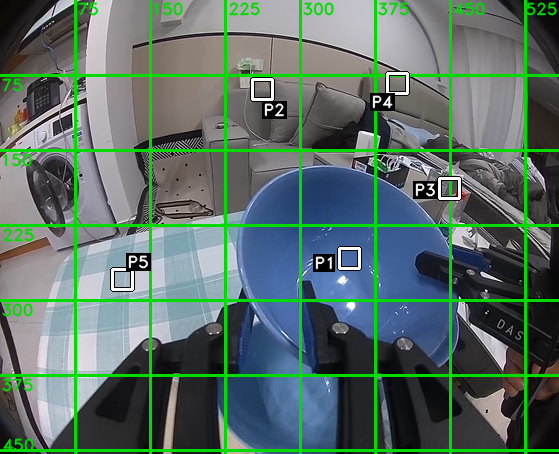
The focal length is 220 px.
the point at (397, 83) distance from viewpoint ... 153.1 cm
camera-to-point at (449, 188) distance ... 62.0 cm
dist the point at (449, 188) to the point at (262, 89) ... 133.5 cm
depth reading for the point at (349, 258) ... 19.8 cm
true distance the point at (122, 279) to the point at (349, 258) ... 41.4 cm
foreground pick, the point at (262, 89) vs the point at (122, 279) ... the point at (122, 279)
